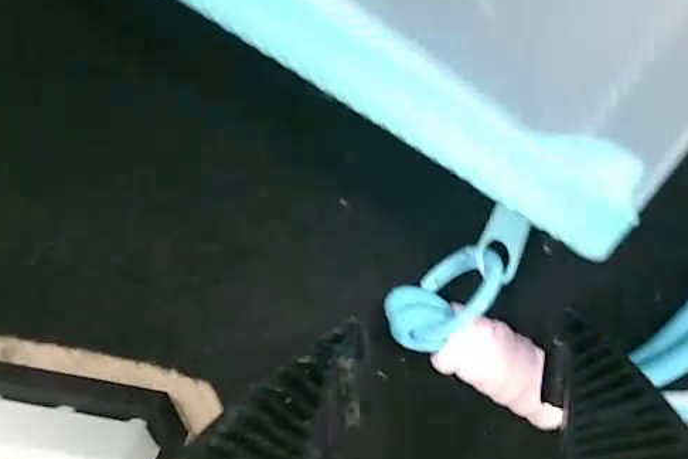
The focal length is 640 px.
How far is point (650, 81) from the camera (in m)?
0.12
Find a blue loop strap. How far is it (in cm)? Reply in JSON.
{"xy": [422, 320], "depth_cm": 13.5}
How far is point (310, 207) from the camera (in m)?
0.13
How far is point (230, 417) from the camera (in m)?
0.10
